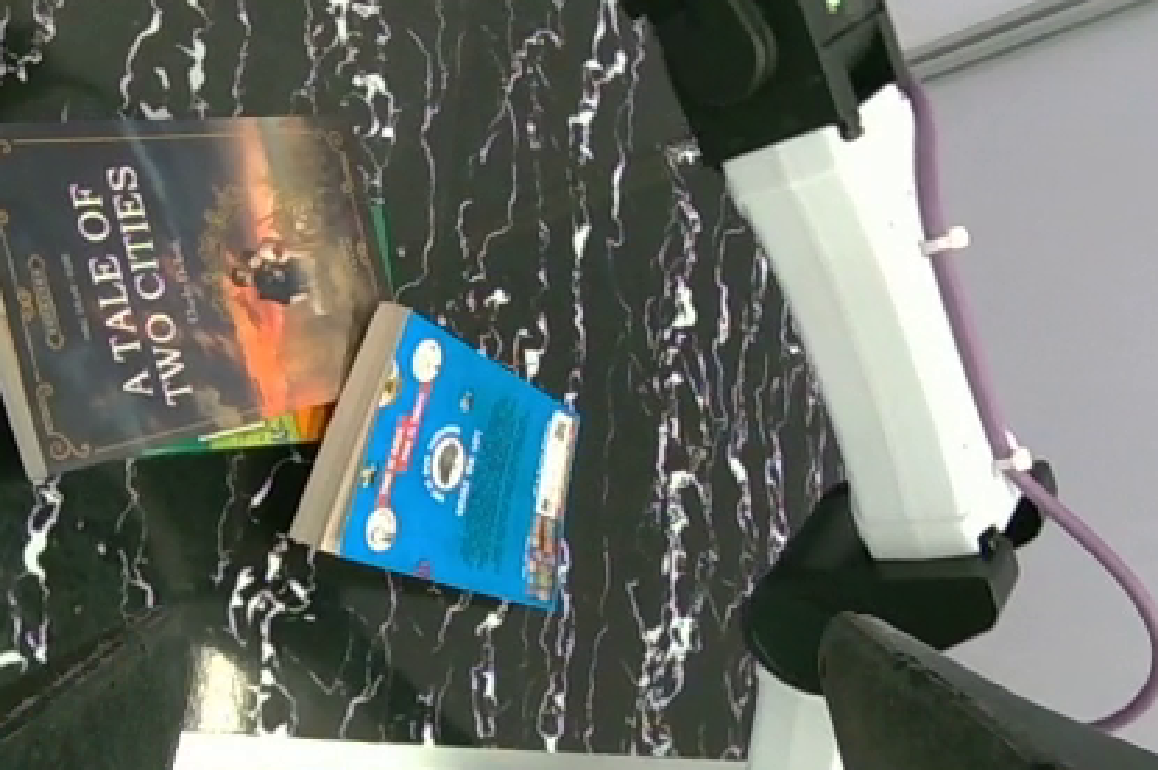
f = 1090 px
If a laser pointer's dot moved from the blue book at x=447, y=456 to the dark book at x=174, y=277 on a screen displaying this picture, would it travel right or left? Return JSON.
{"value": "left"}

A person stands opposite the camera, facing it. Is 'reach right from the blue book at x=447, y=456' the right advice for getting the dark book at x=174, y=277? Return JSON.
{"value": "yes"}

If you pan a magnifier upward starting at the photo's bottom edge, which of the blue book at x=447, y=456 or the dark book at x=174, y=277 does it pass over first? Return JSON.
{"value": "the blue book"}

